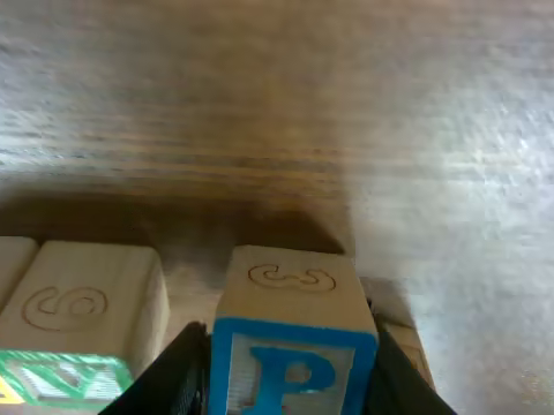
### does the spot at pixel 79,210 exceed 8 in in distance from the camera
Nope

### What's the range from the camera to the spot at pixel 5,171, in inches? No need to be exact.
3 in

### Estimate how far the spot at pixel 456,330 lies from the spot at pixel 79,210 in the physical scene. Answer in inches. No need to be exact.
5 in

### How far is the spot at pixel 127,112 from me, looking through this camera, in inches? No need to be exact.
3 in

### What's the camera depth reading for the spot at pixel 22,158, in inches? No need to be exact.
3 in

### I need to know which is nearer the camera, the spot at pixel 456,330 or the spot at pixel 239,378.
The spot at pixel 239,378

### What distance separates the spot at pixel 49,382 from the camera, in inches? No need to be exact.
3 in

